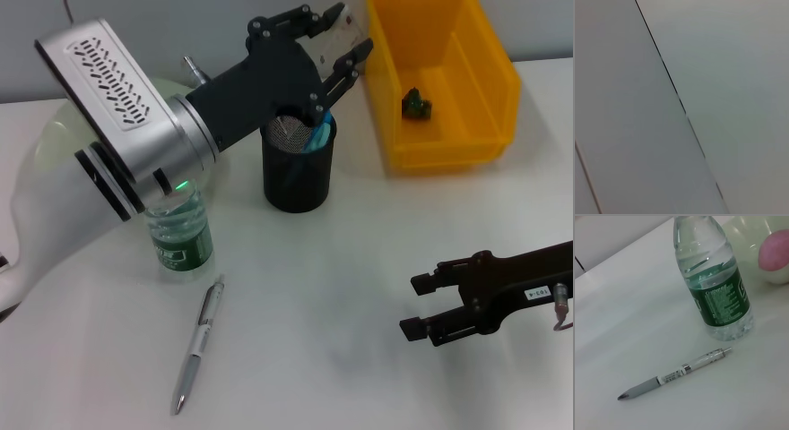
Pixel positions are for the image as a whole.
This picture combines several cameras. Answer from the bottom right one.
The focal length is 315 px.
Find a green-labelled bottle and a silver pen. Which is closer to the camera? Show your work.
Green-labelled bottle: pixel (715, 284), depth ≈ 33.0 cm
Silver pen: pixel (676, 372), depth ≈ 37.0 cm
Comparison: 33.0 < 37.0
Closer to the camera: green-labelled bottle
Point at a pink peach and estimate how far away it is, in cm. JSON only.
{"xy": [783, 247], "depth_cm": 39.5}
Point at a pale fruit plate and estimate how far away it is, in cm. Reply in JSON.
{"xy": [743, 229], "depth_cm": 51.9}
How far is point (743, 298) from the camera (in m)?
0.356
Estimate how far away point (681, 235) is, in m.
0.314
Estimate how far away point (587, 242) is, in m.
0.789
